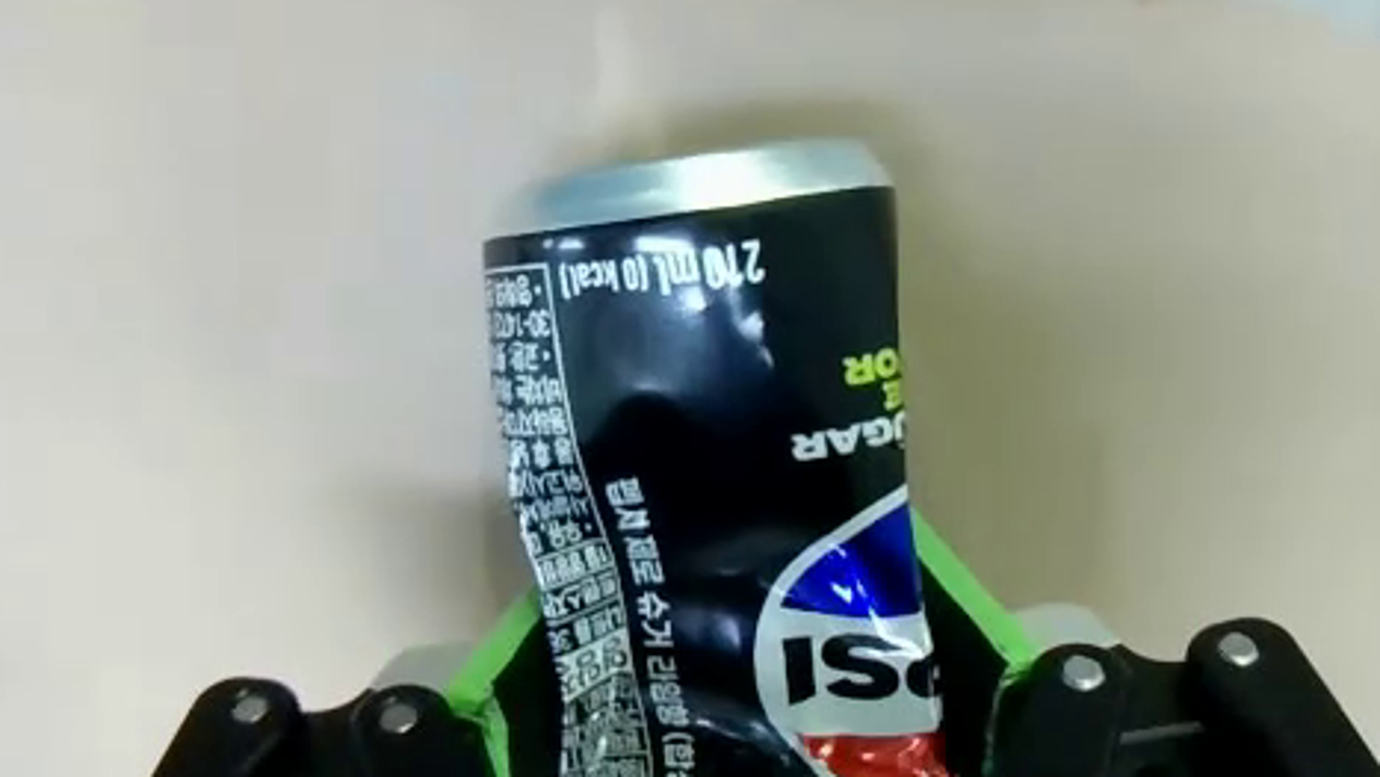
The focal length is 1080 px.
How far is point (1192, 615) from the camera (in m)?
0.162
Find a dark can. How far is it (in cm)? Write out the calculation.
Location: (692, 314)
Endpoints: (530, 557), (909, 515)
Span in pixels = √((909 - 530)² + (557 - 515)²) = 381 px
Actual span ≈ 4.1 cm
Depth = focal length × actual span / span in pixels = 1080 × 4.1 / 381 = 11.6 cm
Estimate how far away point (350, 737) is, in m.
0.104
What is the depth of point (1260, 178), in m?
0.150
